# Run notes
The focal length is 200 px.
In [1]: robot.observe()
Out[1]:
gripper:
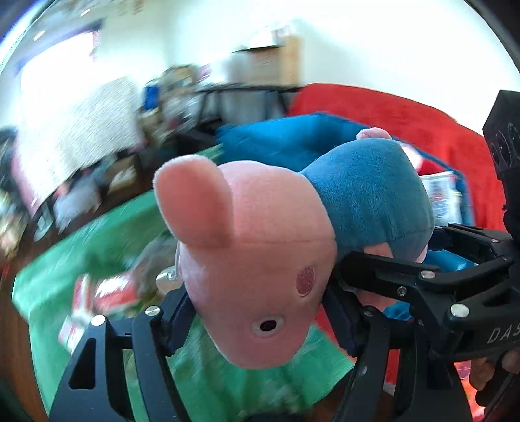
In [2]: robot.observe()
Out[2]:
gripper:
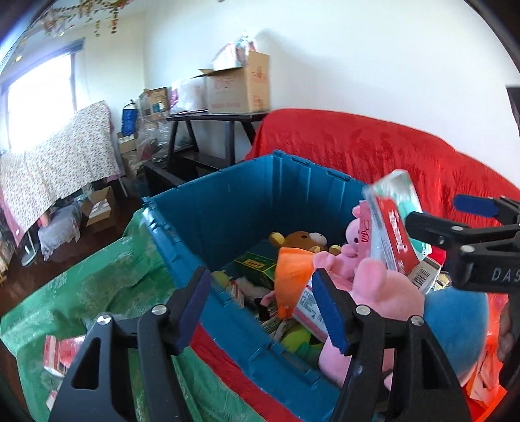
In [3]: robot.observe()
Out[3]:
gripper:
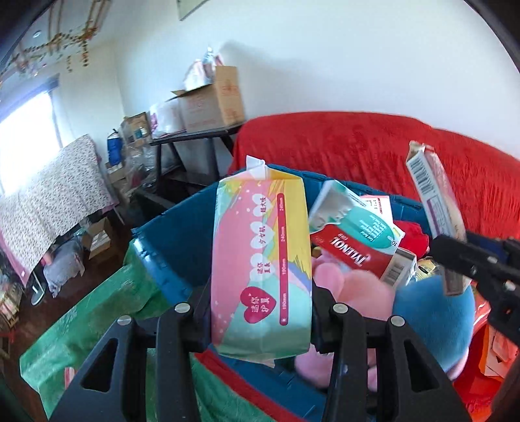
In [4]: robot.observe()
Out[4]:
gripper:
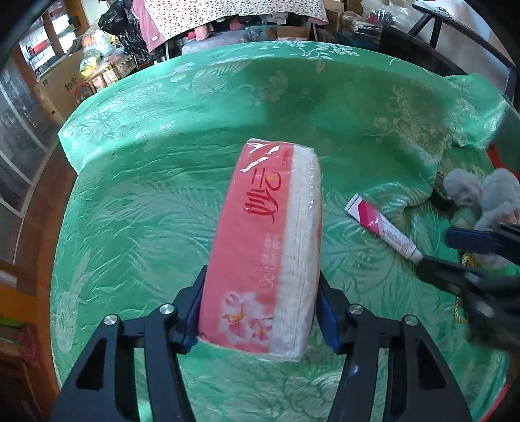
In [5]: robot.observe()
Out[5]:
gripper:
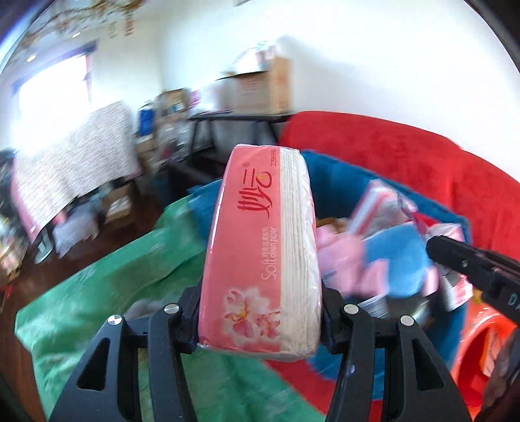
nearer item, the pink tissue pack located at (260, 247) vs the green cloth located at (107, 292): The pink tissue pack.
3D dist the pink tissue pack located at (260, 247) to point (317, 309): 3.9 centimetres.
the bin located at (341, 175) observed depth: 54.4 centimetres.
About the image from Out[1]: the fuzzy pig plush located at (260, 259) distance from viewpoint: 7.4 centimetres.
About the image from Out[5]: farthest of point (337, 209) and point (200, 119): Point (200, 119).
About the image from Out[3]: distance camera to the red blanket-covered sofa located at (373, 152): 46.0 centimetres.
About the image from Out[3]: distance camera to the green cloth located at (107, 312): 50.2 centimetres.
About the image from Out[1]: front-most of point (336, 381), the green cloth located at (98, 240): Point (336, 381).
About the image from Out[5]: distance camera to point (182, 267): 66.3 centimetres.
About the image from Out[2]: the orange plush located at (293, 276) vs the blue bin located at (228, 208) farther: The blue bin.
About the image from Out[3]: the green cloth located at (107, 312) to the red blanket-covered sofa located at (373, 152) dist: 98.0 centimetres.
